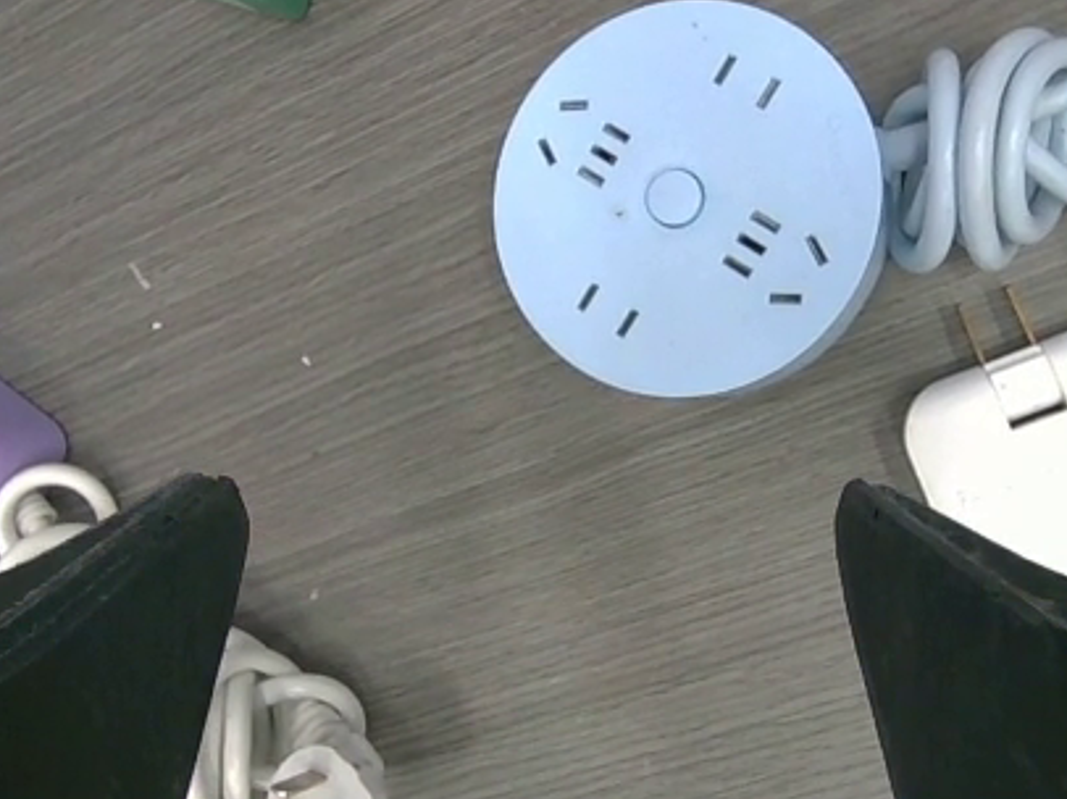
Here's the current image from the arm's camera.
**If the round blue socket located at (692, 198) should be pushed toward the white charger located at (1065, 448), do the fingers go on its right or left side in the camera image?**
left

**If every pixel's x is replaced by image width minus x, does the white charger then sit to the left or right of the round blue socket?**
left

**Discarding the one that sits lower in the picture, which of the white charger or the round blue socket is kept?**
the round blue socket

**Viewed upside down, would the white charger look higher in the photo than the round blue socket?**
yes

